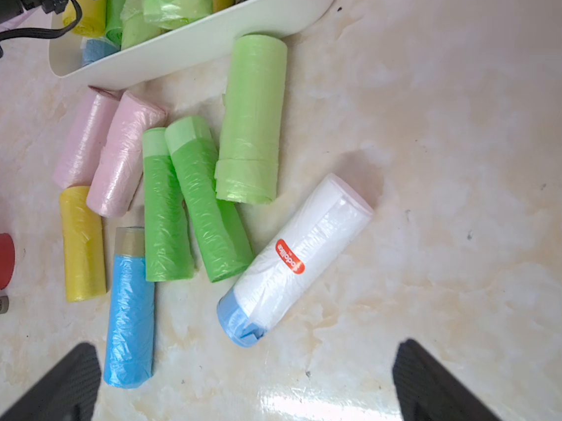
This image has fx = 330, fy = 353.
**Question:** Suppose two grippers wait at opposite side edges of the image. Which one, right or left, has the shorter reach to the pink roll at 117,179?
**Answer:** Left

**Question:** Relative to the pink roll at 117,179, is steering to the left a move away from or toward it?
**Answer:** Toward

